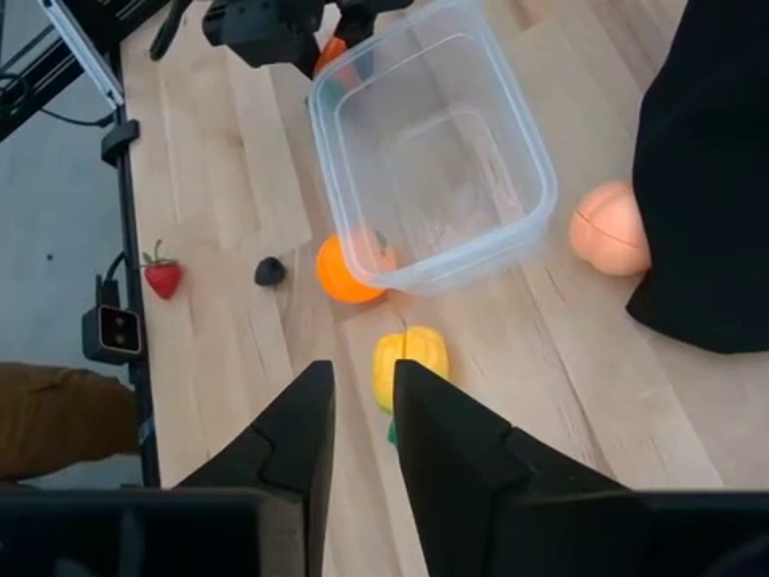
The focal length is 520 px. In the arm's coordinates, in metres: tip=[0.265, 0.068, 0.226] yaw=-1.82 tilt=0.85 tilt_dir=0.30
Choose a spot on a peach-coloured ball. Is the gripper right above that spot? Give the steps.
Peach-coloured ball: at (607, 231)
Spot straight below the gripper: (547, 440)
Gap right in the image ≈ 0.050 m
Gap up in the image ≈ 0.106 m
Image right, in the arm's axes = (cos(yaw), sin(yaw)) = (cos(-1.82), sin(-1.82)) = (-0.247, -0.969)
Image up, in the arm's axes = (-sin(yaw), cos(yaw)) = (0.969, -0.247)
Move = gap right · image right + gap up · image up = 0.050 · (-0.247, -0.969) + 0.106 · (0.969, -0.247) = (0.090, -0.075) m
New position = tip + move = (0.265, 0.068) + (0.090, -0.075) = (0.355, -0.007) m
Distance to move = √(0.090² + (-0.075)²) = 0.117 m
Lined up (within 0.02 m)? 0.117 ≥ 0.02, so no
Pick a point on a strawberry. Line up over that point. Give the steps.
Strawberry: at (162, 271)
Spot straight below the gripper: (547, 440)
Gap right in the image ≈ -0.313 m
Gap up in the image ≈ 0.158 m
Image right, in the arm's axes = (cos(yaw), sin(yaw)) = (cos(-1.82), sin(-1.82)) = (-0.247, -0.969)
Image up, in the arm's axes = (-sin(yaw), cos(yaw)) = (0.969, -0.247)
Move = gap right · image right + gap up · image up = -0.313 · (-0.247, -0.969) + 0.158 · (0.969, -0.247) = (0.230, 0.264) m
New position = tip + move = (0.265, 0.068) + (0.230, 0.264) = (0.495, 0.332) m
Distance to move = √(0.230² + 0.264²) = 0.350 m
Lined up already (within 0.02 m)? 0.350 ≥ 0.02, so no
